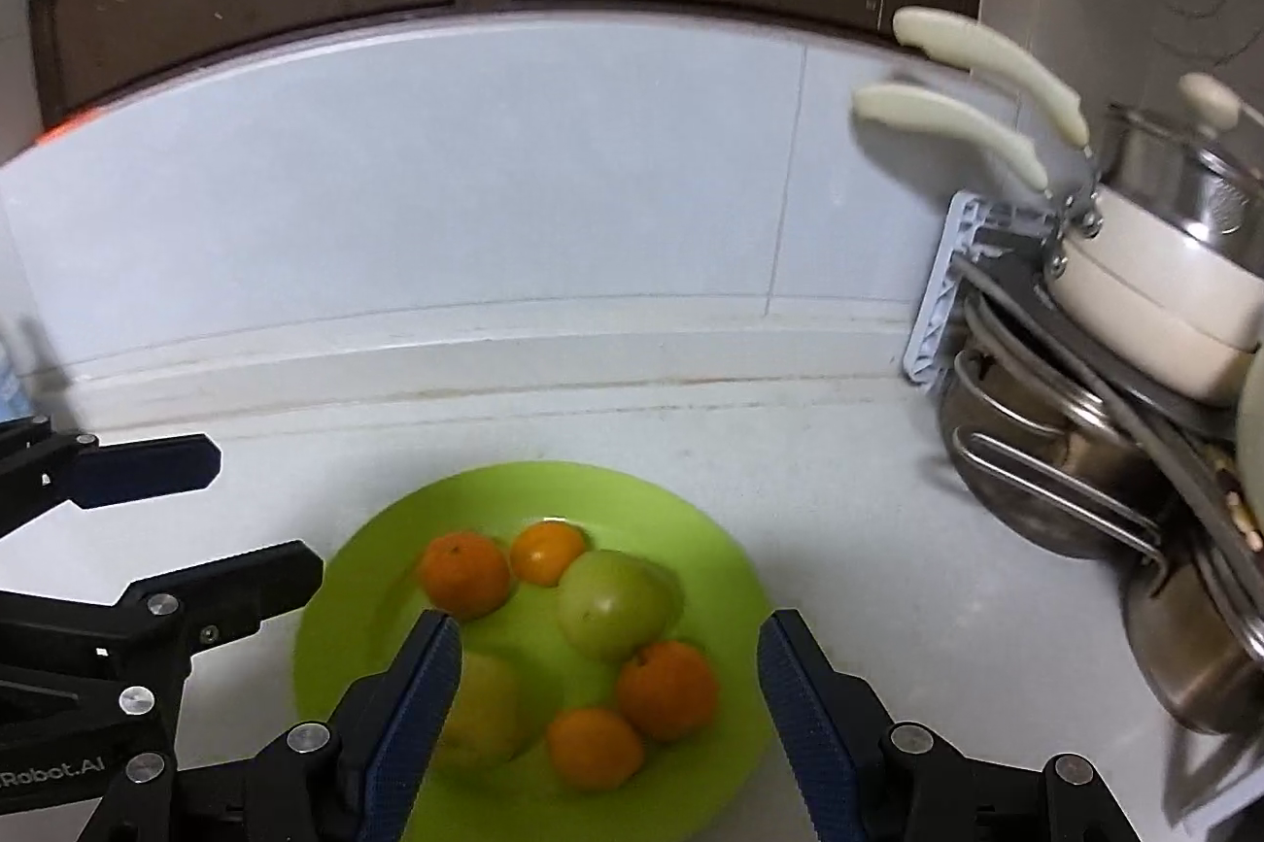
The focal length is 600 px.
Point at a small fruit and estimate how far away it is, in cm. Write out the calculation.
Location: (462, 572)
Edges: (444, 535), (484, 615)
Apparent span = sqrt((484 - 444)^2 + (615 - 535)^2) = 89 px
Actual span: about 4.1 cm
Depth = focal length * actual span / apparent span = 600 * 4.1 / 89 = 27.6 cm
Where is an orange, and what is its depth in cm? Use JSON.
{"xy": [592, 748], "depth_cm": 20.4}
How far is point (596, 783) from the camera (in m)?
0.202
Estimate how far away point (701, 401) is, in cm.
41.8
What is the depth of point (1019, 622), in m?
0.279
